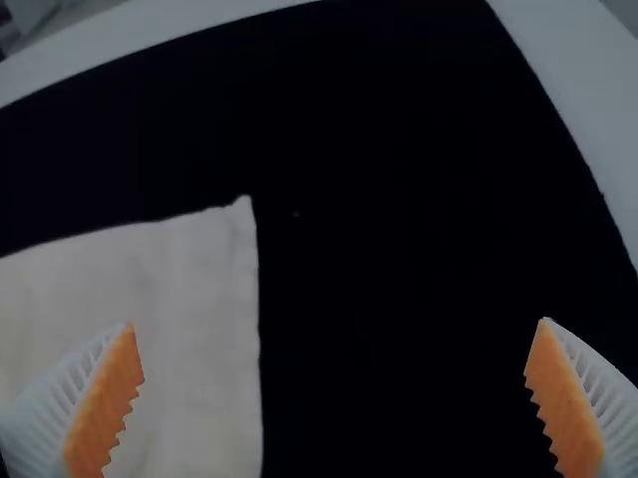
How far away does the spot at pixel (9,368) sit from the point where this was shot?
About 41.5 centimetres

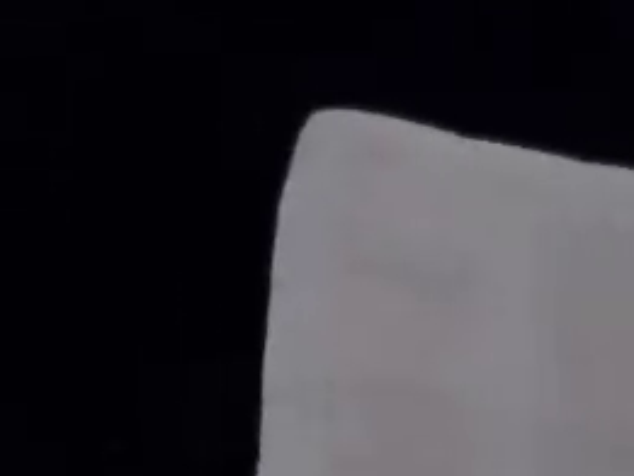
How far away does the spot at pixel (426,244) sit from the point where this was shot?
About 43.4 centimetres

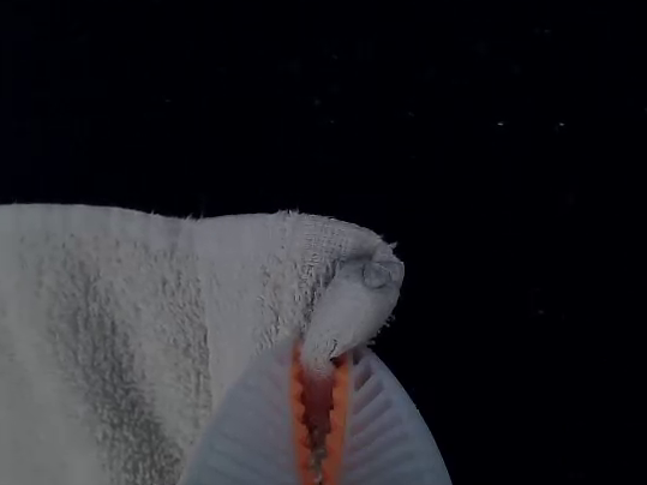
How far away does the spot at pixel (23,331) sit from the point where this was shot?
About 17.3 centimetres

